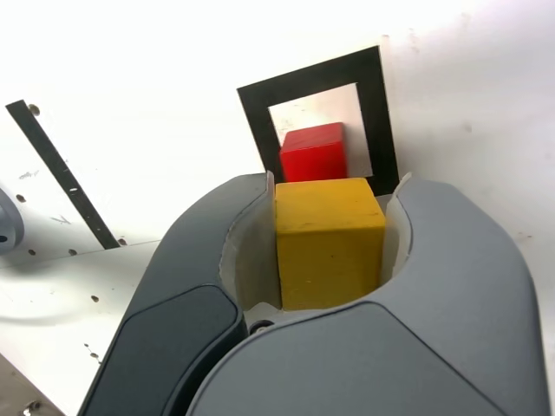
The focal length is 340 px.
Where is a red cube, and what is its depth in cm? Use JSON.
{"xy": [313, 152], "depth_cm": 20.9}
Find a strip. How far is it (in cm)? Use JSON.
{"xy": [18, 108], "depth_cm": 27.2}
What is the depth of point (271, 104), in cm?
23.9
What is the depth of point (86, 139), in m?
0.277
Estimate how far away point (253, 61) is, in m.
0.227
